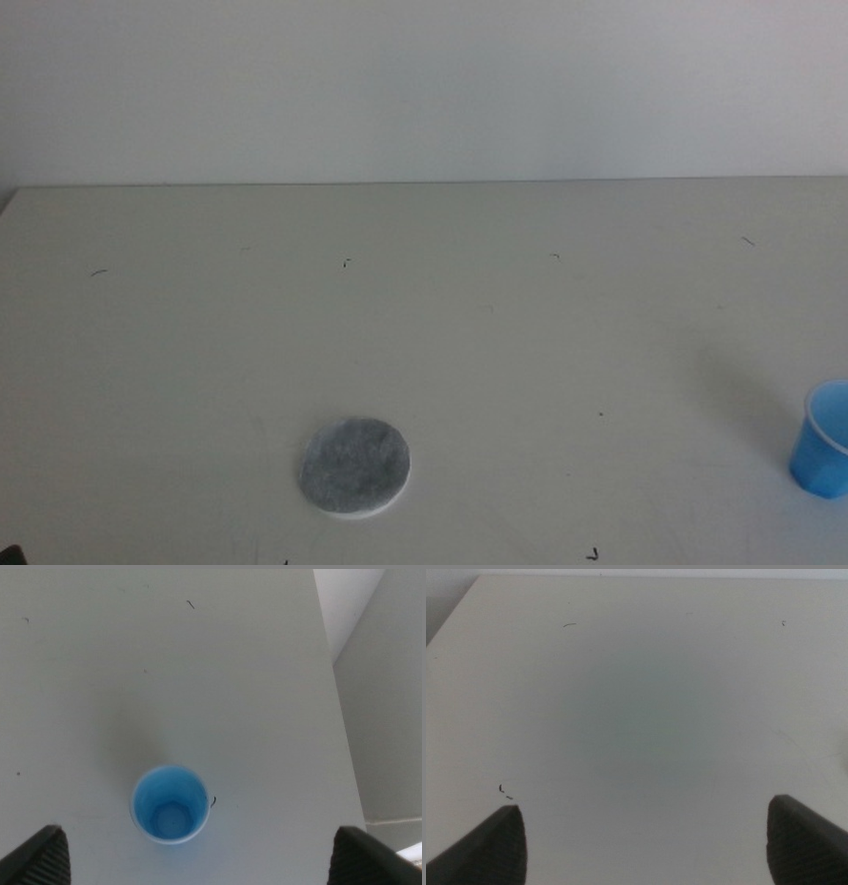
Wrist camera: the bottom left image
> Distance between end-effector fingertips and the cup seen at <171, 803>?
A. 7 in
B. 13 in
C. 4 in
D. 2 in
B.
